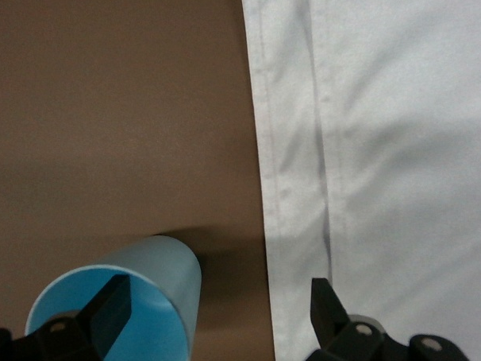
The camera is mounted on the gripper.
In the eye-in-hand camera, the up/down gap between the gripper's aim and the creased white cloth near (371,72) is 12.5 centimeters up.
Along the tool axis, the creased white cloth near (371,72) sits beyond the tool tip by 4.3 centimeters.
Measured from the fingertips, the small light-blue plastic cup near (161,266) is 3.5 centimeters away.
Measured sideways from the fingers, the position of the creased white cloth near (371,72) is 9.4 centimeters to the right.
